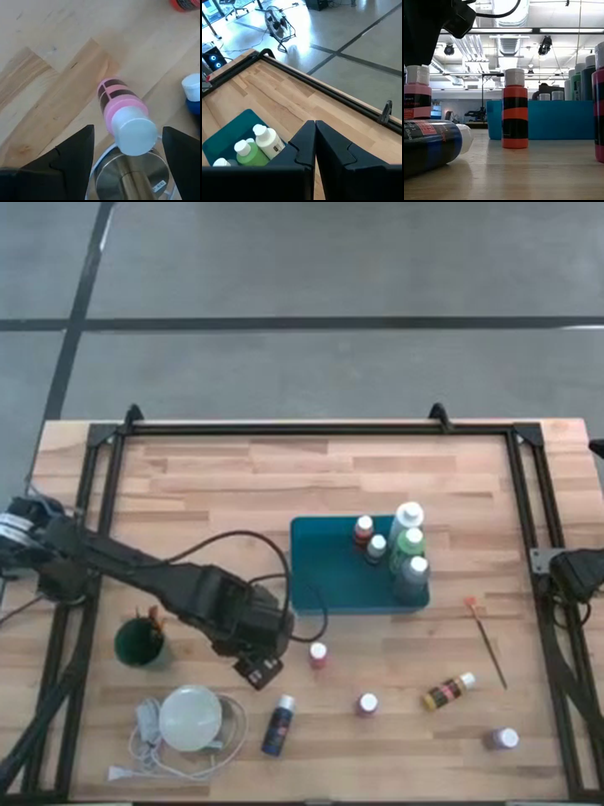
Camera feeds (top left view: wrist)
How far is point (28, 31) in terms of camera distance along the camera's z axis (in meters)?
0.173

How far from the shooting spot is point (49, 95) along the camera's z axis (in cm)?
19.6

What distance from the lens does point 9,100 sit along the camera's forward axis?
194 millimetres

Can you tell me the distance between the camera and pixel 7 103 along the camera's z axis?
194 mm

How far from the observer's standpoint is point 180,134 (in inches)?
3.49

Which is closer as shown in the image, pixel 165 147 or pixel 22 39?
pixel 165 147

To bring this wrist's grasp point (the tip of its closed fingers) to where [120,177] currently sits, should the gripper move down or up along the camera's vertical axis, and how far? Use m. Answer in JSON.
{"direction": "down", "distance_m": 0.077}

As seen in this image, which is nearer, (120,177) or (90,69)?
(90,69)

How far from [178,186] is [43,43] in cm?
16.4

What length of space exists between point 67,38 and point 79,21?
19 mm

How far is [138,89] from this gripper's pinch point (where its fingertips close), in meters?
0.104

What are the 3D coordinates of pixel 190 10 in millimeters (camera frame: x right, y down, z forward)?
(87, -86, 166)

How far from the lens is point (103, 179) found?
8.82 inches

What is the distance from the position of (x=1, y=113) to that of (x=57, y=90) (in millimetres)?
64

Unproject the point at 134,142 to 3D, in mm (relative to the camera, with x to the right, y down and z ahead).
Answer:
(21, 26, 108)

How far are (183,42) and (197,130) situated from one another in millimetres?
118

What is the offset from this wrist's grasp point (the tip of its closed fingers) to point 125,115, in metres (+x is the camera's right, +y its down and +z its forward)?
(-0.002, -0.010, 0.003)

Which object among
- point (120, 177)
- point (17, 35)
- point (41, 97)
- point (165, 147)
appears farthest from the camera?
point (120, 177)

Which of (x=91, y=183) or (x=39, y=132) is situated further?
(x=91, y=183)

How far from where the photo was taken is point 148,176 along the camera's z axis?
0.739 feet

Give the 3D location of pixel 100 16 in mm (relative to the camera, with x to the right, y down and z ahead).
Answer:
(1, -81, 174)

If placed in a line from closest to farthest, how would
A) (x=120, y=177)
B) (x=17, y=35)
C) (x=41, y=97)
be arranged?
(x=17, y=35) < (x=41, y=97) < (x=120, y=177)

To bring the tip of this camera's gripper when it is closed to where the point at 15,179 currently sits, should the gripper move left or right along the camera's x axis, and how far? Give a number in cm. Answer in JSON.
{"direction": "left", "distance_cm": 3.5}

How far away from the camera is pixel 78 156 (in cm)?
7.4

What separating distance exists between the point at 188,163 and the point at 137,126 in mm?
37

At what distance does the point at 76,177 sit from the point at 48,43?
0.142 meters

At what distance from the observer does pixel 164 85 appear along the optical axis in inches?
8.06
